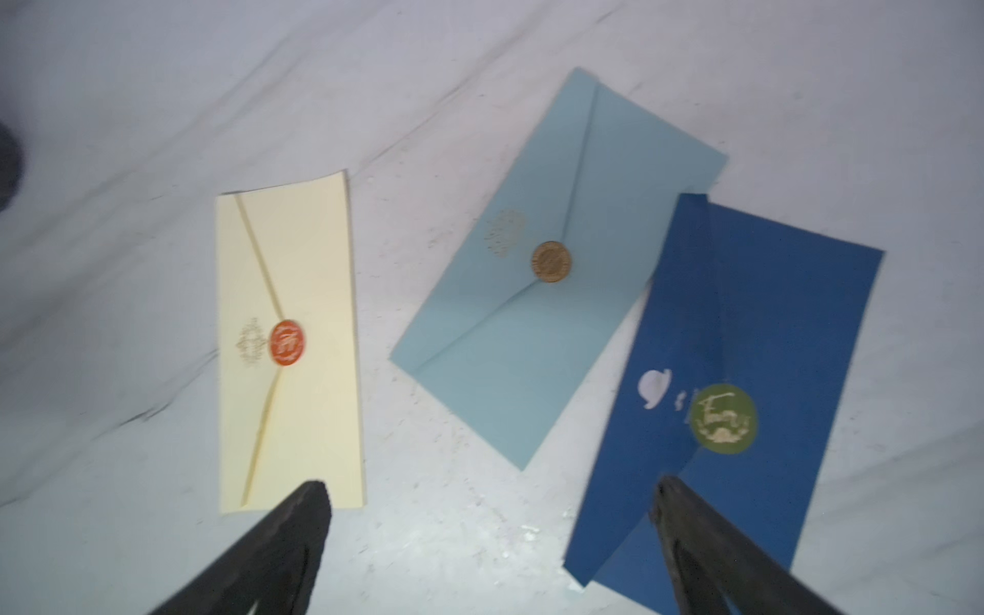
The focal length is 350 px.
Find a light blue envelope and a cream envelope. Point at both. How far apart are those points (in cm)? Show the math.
Light blue envelope: at (504, 340), depth ≈ 22.7 cm
Cream envelope: at (288, 364), depth ≈ 25.5 cm
Offset across the image ≈ 15.9 cm
Depth offset = 25.5 − 22.7 = 2.8 cm
Straight-line distance = √(offset across the image² + depth offset²) = √(15.9² + 2.8²) = 16.1 cm
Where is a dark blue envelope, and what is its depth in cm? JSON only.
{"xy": [753, 312], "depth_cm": 20.1}
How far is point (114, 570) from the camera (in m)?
0.266
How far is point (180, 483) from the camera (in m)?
0.263
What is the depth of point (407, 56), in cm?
26.1
